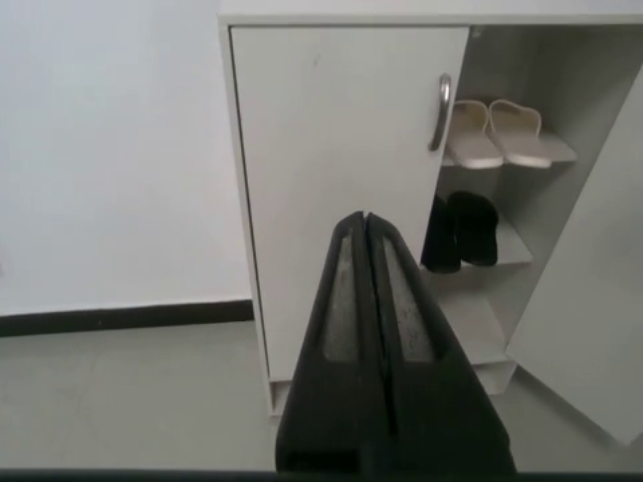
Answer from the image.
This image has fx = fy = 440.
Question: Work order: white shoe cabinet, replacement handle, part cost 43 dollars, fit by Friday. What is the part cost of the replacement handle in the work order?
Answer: 43 dollars

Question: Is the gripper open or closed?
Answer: The gripper is closed.

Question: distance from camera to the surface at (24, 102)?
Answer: About 28.1 inches.

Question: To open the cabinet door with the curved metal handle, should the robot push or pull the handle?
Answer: Pull

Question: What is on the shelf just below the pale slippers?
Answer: a pair of black shoes or slippers

